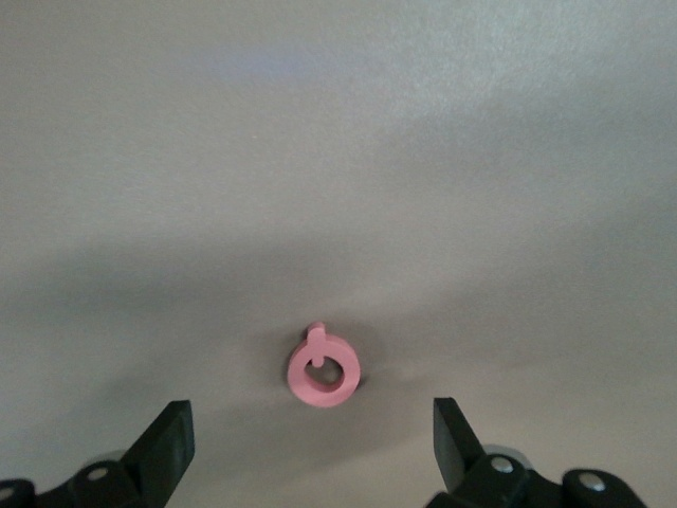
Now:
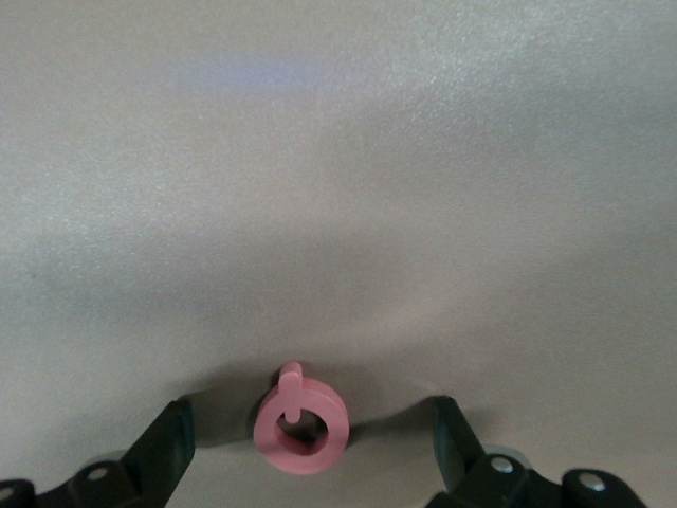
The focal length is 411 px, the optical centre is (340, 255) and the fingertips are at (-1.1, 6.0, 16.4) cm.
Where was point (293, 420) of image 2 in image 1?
[318, 365]
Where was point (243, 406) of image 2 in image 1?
[279, 355]
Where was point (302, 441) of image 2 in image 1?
[324, 380]
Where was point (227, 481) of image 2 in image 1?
[264, 414]
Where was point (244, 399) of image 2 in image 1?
[280, 349]
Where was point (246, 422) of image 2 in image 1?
[282, 367]
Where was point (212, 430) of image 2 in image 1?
[253, 374]
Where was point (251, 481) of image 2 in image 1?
[282, 414]
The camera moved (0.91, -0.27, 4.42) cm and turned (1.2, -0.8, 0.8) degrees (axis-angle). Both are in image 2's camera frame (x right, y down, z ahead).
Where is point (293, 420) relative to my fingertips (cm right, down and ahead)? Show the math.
Match in image 1: (318, 365)
Lens distortion: small
Without the rotation = (318, 365) rotated by (-1.2, 0.8, -0.8) degrees = (325, 374)
Parallax in y = 374 - 420 = -46 px
Pixels from centre = 374 - 255 = 119 px
Depth = (focal length * move down - pixels from centre * move ahead) / parallax = (411 * (-0.27) - 119 * 4.42) / (-46) = (-110.97 - 525.98) / (-46) = -636.95 / (-46) = 13.8 cm
Right of the camera = (x - centre x) * depth / focal length = (293 - 340) * 13.8 / 411 = -1.6 cm
Down from the camera = (y - centre y) * depth / focal length = (420 - 255) * 13.8 / 411 = 5.5 cm
From the fingertips = (right, down, depth) - fingertips = (-1.6, 5.5, 13.8) - (-1.1, 6.0, 16.4) = (-0.5, -0.5, -2.6) cm
Is that point where the fingertips would close? maybe
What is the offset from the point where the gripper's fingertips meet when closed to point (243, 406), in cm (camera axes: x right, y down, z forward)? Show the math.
Match in image 1: (279, 355)
Lens distortion: small
Without the rotation = (279, 355) rotated by (-1.2, 0.8, -0.8) degrees = (286, 365)
Parallax in x = 286 - 243 = 43 px
Pixels from centre = 286 - 340 = -54 px
Depth = (focal length * move right - pixels from centre * move ahead) / parallax = (411 * 0.91 - (-54) * 4.42) / 43 = (374.01 - (-238.68)) / 43 = 612.69 / 43 = 14.2 cm
Right of the camera = (x - centre x) * depth / focal length = (243 - 340) * 14.2 / 411 = -3.4 cm
Down from the camera = (y - centre y) * depth / focal length = (406 - 255) * 14.2 / 411 = 5.2 cm
From the fingertips = (right, down, depth) - fingertips = (-3.4, 5.2, 14.2) - (-1.1, 6.0, 16.4) = (-2.3, -0.8, -2.2) cm
Is that point where the fingertips would close? maybe
